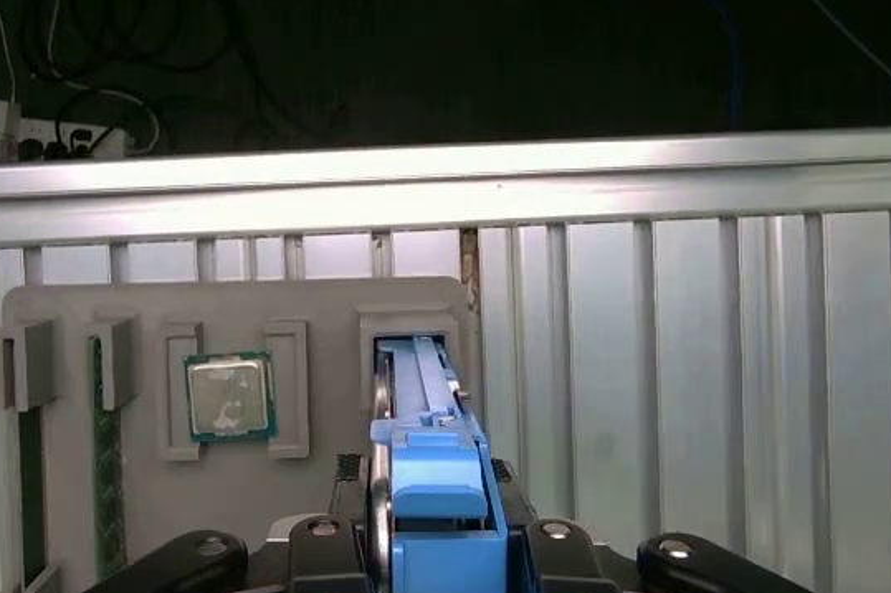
Query: Range to the square silver chip? Use centimeters.
Result: 27.7 cm.
Query: I'm about to grab the square silver chip. How wide is it? Use centimeters.
Result: Just about 3.5 cm.
